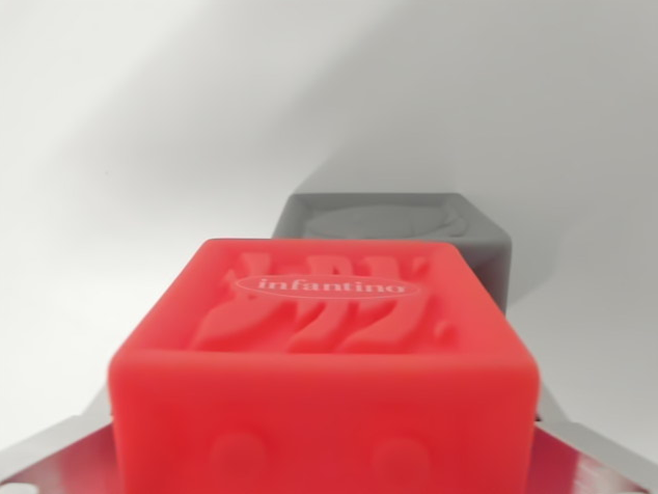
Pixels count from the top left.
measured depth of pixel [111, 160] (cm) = 17
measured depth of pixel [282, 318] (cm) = 8
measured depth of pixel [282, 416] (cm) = 7
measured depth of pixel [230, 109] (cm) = 16
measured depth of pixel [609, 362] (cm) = 18
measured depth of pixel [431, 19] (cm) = 15
